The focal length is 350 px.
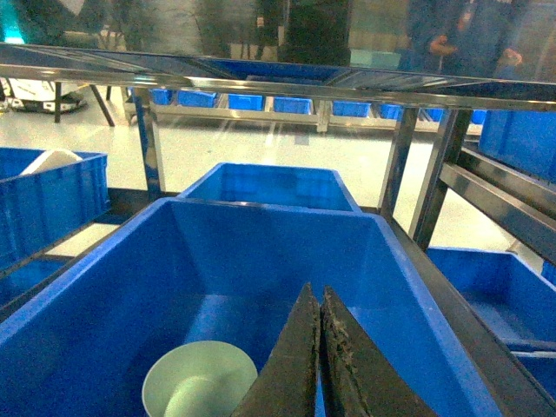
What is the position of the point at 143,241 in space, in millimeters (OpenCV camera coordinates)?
(-190, 34, 467)

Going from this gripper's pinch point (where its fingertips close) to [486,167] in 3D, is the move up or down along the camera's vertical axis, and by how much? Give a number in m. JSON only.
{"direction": "up", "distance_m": 0.131}

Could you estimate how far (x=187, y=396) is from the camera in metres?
0.40

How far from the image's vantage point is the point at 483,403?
0.23 metres

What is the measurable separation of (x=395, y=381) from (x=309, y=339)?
1.9 centimetres

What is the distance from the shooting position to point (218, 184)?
89.6 centimetres

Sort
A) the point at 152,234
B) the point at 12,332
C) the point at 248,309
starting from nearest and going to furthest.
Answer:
the point at 12,332, the point at 152,234, the point at 248,309

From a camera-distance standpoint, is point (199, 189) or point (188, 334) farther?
point (199, 189)

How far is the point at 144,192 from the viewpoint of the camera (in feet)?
3.33

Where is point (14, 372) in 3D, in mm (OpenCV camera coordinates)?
(-199, 115, 255)

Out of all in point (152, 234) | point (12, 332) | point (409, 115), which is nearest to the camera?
point (12, 332)

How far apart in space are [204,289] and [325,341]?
0.55 metres

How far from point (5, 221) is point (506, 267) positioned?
1.42 metres

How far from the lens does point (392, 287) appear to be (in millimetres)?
419

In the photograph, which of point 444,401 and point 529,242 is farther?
point 529,242

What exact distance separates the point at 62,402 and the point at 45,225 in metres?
0.56

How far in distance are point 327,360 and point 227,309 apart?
0.52m

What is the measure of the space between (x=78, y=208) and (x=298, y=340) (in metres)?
0.95

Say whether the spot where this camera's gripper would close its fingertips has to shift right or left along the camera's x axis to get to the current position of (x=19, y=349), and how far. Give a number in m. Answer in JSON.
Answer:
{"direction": "left", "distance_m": 0.207}

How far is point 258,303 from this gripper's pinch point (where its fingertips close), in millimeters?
514

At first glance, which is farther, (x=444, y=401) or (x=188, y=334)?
(x=188, y=334)

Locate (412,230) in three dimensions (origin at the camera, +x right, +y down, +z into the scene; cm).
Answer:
(36.6, 4.3, 100.8)

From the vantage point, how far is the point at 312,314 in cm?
8.4

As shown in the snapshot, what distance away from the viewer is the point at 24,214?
685 millimetres

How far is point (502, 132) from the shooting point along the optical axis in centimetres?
87.2

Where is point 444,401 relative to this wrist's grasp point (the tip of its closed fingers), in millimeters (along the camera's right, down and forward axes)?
(112, 119, 163)

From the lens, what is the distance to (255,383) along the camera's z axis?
0.07 metres
